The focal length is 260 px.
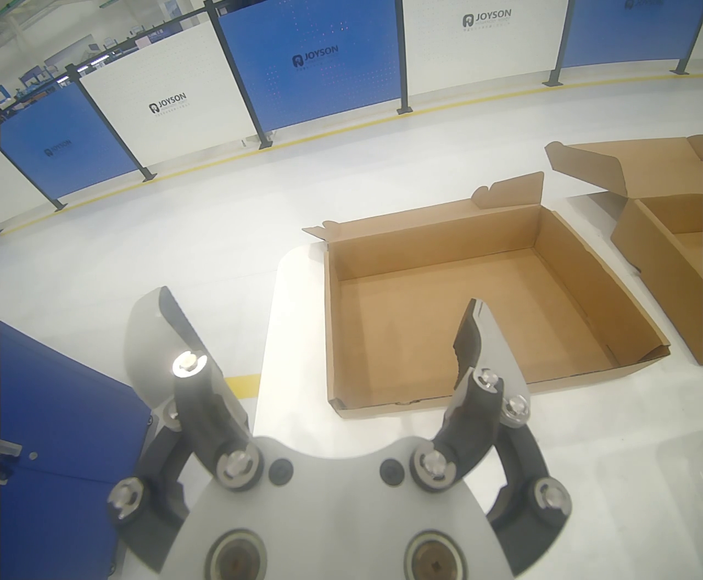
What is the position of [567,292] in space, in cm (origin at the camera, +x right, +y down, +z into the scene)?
(29.5, 0.4, 32.8)

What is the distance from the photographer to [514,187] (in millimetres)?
414

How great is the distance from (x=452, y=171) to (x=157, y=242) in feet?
7.668

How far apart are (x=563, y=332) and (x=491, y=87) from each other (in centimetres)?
338.6

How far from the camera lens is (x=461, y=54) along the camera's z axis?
231.3cm

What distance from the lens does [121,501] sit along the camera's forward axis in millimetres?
61

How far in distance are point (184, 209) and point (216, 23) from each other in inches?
61.79

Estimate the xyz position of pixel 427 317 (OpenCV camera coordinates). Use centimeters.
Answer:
(11.8, 3.7, 35.3)

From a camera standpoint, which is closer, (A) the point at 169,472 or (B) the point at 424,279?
(A) the point at 169,472

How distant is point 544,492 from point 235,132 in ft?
11.224

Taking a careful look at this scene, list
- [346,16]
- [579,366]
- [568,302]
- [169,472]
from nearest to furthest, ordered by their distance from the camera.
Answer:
[169,472] < [579,366] < [568,302] < [346,16]

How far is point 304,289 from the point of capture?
0.435 metres

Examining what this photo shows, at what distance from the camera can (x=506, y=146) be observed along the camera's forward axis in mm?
1897

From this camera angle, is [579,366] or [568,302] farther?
[568,302]

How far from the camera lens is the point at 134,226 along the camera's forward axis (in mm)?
2353

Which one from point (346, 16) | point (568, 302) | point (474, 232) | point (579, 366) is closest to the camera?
point (579, 366)

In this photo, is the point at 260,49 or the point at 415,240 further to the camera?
the point at 260,49

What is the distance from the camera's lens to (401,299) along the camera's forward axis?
1.245ft

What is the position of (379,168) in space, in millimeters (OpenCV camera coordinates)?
(310, -950, 2055)

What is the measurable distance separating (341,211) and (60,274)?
2495 mm

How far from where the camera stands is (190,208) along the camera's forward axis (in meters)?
2.310

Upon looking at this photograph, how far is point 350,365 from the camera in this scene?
33.1cm

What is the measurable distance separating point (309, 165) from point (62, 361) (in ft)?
7.031
